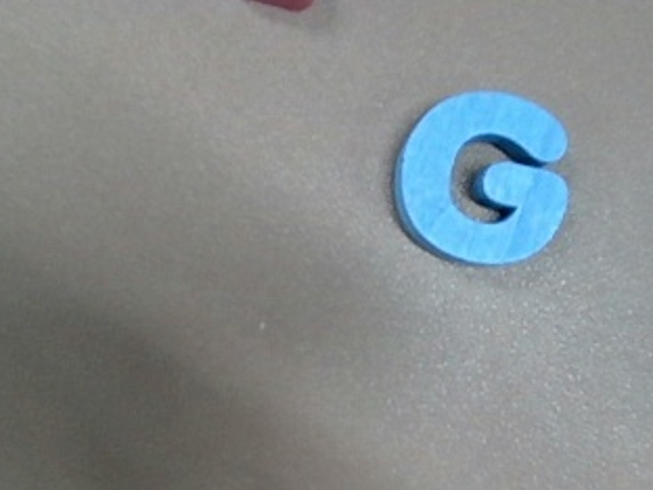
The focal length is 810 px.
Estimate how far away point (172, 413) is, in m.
0.147
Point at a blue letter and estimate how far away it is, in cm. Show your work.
Pixel: (530, 193)
Edge pixels: (482, 93), (482, 262)
Apparent size = 262 - 93 = 169 px
Physical size ~ 3.0 cm
Depth = focal length * physical size / apparent size = 810 * 3.0 / 169 = 14.4 cm
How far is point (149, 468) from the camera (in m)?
0.147
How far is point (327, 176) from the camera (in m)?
0.149
